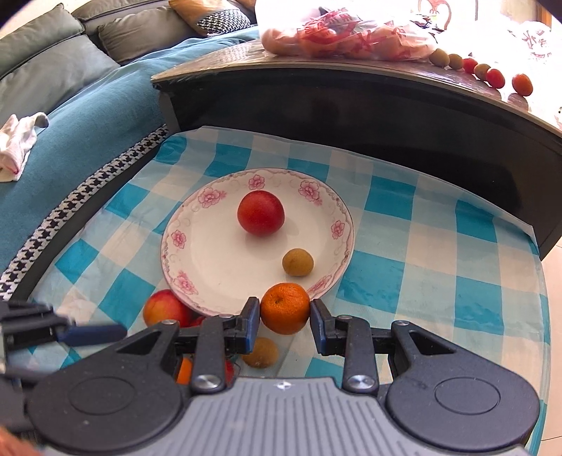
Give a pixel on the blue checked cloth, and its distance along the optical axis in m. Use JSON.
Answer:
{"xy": [422, 246], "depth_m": 0.247}

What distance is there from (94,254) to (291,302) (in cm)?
28.5

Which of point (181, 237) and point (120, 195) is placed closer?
point (181, 237)

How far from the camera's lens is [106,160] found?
1.020 feet

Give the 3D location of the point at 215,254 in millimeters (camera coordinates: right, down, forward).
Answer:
(-69, 11, 262)

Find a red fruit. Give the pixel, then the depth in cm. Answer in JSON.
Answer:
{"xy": [261, 213], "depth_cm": 24.7}

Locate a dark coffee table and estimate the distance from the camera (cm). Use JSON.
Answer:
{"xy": [351, 105], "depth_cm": 26.0}

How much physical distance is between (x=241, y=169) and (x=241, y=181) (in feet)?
0.207

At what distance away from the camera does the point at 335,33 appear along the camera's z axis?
0.206 m

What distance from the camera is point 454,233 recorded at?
0.250 metres

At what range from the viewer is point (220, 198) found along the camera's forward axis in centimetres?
29.7

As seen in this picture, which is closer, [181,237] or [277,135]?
[181,237]

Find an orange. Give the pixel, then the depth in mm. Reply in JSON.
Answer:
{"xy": [285, 309], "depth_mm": 139}

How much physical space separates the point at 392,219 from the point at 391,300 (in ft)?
0.331

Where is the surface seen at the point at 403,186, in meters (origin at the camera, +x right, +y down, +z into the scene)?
(0.147, -0.070, 0.289)

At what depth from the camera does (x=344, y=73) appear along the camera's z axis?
0.726 ft

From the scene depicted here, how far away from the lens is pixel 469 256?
228 millimetres

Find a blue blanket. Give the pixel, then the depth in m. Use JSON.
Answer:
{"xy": [88, 123], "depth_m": 0.272}

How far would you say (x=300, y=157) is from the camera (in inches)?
13.10

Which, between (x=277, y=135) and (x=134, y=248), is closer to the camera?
(x=134, y=248)

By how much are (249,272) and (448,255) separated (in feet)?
0.675

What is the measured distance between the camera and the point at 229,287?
9.33 inches

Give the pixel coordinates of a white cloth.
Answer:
[18,144]
